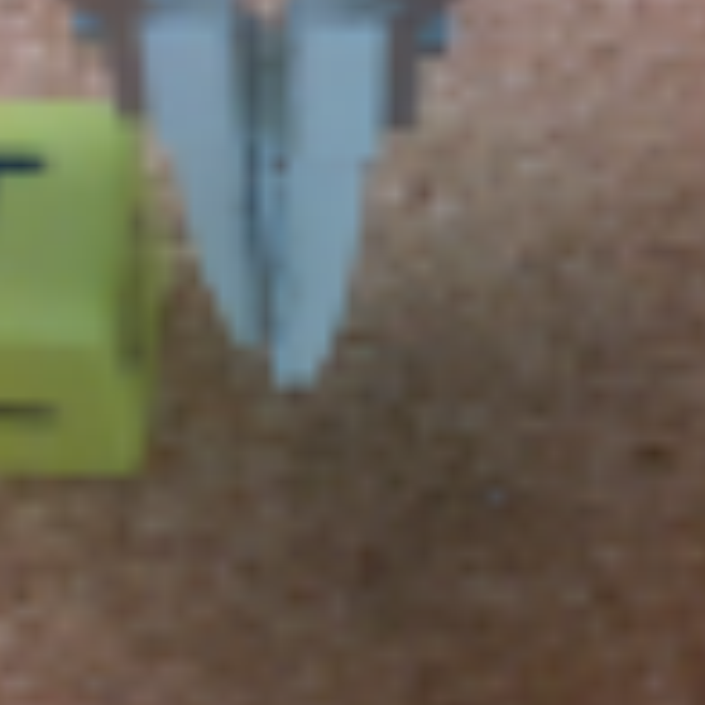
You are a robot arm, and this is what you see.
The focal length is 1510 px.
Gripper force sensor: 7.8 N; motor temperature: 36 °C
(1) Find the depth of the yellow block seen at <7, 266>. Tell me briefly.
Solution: Roughly 0.166 meters.
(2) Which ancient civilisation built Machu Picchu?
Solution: Machu Picchu was built by the Inca.
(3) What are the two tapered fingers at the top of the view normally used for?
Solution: Grasping and picking up objects
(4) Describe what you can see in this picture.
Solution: A pair of pale blue-grey, tapered gripper fingers points down over a speckled brown surface, with a yellow-green blocky object at the left edge.
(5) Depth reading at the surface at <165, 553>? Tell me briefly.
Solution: That's 0.193 meters.
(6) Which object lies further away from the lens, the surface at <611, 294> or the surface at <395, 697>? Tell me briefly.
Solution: Looks like the surface at <611, 294>.
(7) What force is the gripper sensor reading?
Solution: 7.8 N
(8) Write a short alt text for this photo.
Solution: Robot gripper beside a lime-green object on a mottled brown surface.
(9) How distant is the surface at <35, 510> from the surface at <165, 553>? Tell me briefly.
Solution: 0.018 meters or so.
